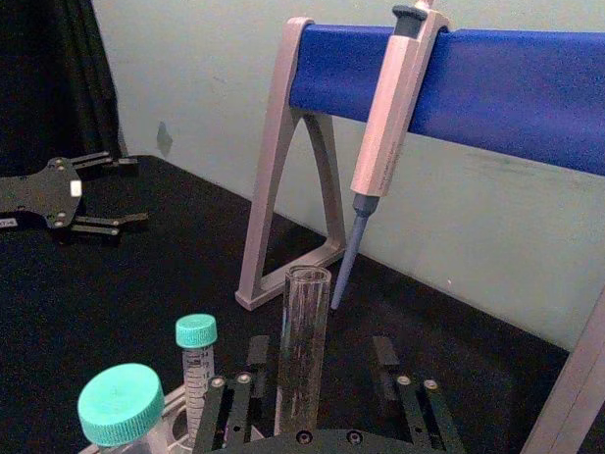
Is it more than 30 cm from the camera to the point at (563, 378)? No
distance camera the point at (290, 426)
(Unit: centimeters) 16.5 cm
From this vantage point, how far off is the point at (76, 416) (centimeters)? 30.1 cm
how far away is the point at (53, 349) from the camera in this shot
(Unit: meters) 0.362 m
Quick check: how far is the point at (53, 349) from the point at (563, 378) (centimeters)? 41.1 cm
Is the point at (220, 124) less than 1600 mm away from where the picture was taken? Yes
